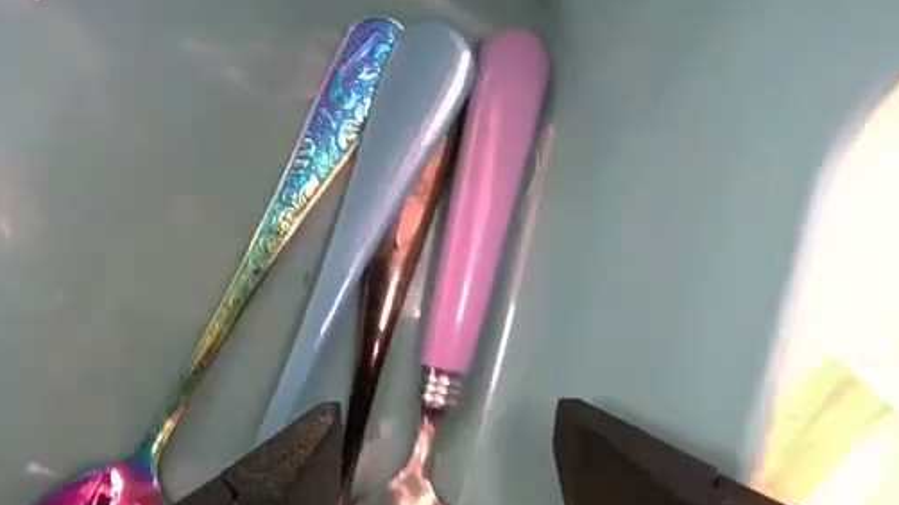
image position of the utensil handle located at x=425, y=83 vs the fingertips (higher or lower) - Higher
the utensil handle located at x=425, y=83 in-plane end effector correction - Left by 0.4 cm, then up by 6.1 cm
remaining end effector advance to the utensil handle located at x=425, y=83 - 4.2 cm
